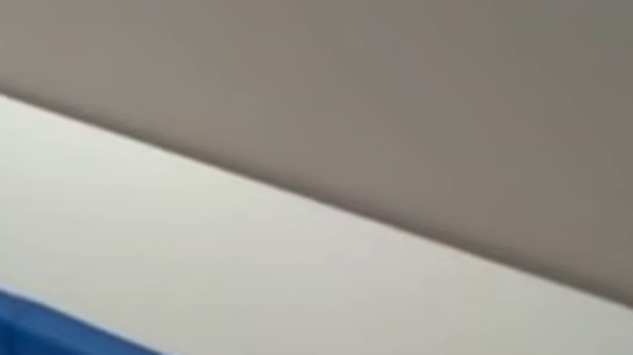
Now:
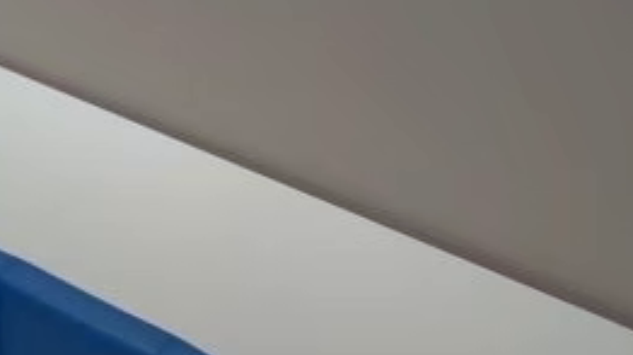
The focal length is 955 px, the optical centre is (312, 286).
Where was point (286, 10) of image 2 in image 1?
[270, 13]
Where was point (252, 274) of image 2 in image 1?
[259, 288]
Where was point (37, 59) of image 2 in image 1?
[9, 77]
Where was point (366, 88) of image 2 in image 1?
[358, 87]
